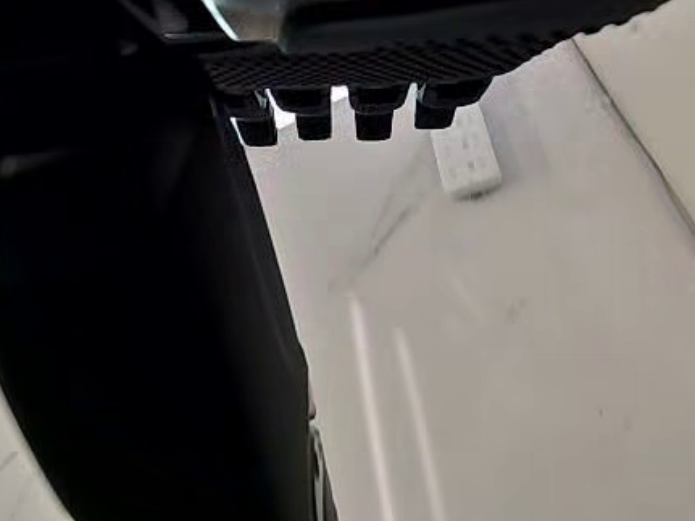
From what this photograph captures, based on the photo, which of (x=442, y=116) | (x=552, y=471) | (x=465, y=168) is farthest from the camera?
(x=465, y=168)

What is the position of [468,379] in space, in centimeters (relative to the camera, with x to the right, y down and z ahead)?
(12.3, 12.1, 51.1)

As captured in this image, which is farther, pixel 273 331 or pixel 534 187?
pixel 534 187

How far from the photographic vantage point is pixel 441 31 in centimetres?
6.0

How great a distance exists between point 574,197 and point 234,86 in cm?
53.7

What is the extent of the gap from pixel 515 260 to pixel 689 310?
16.0 cm

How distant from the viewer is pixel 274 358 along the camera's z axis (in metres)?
0.066

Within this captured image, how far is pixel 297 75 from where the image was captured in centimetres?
7.5

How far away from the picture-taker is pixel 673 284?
458 millimetres

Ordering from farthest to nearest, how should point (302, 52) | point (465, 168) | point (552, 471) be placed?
point (465, 168)
point (552, 471)
point (302, 52)

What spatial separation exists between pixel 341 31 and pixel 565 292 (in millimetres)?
498

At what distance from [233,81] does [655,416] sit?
18.62 inches

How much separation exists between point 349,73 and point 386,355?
512 millimetres

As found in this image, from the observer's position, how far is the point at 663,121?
1.618ft

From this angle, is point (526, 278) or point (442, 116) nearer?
point (442, 116)

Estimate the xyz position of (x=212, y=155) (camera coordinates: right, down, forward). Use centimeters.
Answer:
(-1.6, -1.2, 5.5)

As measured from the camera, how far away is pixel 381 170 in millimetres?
698

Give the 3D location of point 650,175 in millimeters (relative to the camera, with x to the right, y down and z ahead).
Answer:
(316, -90, 510)

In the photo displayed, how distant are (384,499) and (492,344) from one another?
188 millimetres

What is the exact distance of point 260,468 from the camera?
0.208 feet

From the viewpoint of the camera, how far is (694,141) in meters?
0.456

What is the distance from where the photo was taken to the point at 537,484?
0.445m

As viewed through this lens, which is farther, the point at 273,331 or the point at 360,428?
the point at 360,428
